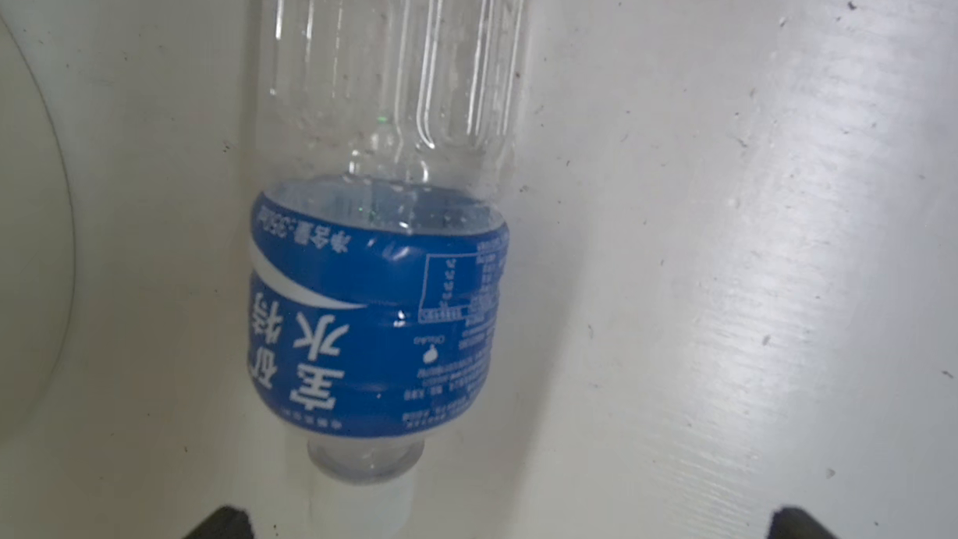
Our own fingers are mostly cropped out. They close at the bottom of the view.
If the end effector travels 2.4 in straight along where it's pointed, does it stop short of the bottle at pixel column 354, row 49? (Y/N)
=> Y.
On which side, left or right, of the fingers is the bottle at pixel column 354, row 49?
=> Easy: left.
